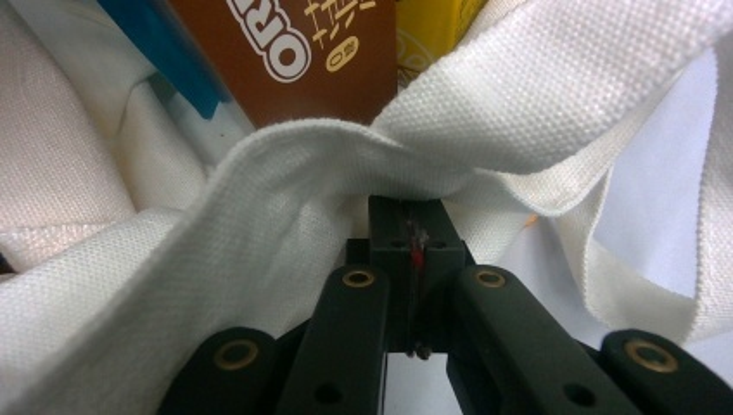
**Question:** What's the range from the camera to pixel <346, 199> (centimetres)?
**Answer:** About 9.9 centimetres.

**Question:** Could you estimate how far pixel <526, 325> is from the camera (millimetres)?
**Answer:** About 61 millimetres.

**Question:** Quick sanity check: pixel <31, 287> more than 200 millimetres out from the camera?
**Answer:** No.

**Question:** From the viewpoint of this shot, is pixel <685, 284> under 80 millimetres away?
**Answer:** No.

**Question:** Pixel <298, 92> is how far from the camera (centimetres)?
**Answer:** About 11.1 centimetres.

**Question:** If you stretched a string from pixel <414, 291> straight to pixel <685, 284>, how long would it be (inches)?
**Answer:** About 4.4 inches.

